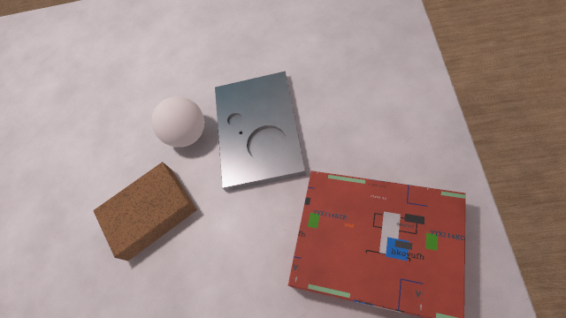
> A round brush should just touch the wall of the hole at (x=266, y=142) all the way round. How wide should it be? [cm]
4
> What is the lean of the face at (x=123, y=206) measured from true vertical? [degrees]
90
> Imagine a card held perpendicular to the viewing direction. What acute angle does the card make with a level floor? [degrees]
26
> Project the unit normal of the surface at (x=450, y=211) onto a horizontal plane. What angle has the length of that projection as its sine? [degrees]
0
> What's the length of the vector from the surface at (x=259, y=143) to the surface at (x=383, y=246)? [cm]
17
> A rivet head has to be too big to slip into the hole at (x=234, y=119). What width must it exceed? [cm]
2
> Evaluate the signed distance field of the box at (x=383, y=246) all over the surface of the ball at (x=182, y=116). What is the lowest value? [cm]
13
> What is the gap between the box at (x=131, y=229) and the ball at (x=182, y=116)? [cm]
2
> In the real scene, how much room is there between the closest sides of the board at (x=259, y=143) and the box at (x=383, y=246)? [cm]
1
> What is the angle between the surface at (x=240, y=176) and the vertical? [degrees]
90
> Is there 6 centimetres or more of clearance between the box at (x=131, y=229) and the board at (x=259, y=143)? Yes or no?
no
